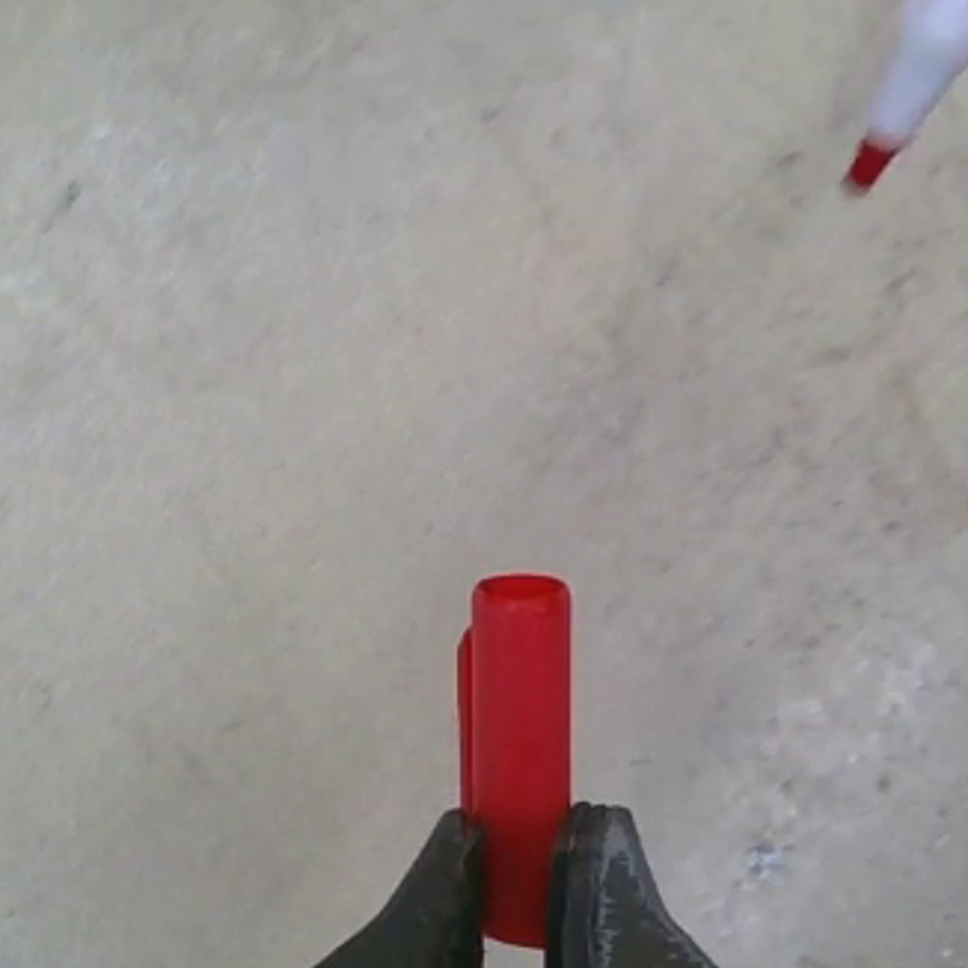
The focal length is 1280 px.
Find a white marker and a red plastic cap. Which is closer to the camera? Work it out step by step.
White marker: pixel (948, 16), depth ~ 9.7 cm
Red plastic cap: pixel (512, 654), depth ~ 13.6 cm
Compare the depths: 9.7 < 13.6
Closer to the camera: white marker
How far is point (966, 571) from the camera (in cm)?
23.9
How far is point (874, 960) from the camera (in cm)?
22.6
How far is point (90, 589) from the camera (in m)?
0.197
